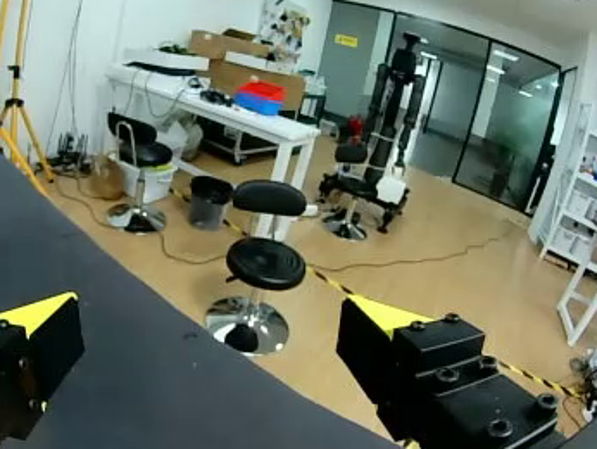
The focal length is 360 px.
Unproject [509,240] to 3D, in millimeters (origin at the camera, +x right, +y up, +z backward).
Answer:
(2446, -261, -3666)

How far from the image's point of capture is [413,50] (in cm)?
272.4

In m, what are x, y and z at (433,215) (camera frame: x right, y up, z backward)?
(1.476, 0.066, -3.757)

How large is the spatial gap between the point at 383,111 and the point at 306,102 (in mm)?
1751

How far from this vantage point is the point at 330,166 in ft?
13.55

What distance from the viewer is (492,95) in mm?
4667

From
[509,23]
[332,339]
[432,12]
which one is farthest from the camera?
[432,12]

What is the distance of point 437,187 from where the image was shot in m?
4.83

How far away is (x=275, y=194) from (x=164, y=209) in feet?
3.75

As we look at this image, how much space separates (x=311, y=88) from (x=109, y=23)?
2445 millimetres

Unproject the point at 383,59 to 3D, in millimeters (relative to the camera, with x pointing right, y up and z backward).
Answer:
(1459, 2511, -5249)

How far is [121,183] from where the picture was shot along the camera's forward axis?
2.21 m

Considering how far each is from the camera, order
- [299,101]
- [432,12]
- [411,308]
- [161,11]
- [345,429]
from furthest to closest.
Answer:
[432,12], [299,101], [161,11], [411,308], [345,429]

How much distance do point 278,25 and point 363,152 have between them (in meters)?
2.44

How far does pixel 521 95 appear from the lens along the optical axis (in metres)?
4.46

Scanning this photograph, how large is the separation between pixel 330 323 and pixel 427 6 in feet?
16.54

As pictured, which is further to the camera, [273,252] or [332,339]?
[332,339]

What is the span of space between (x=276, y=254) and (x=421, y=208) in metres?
2.78

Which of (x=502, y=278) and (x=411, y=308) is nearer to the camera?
(x=411, y=308)

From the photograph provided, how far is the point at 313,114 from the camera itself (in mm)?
4653

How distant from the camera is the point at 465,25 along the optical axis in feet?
14.68

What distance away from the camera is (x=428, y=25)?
4.73 m

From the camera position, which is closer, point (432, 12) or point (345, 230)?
point (345, 230)
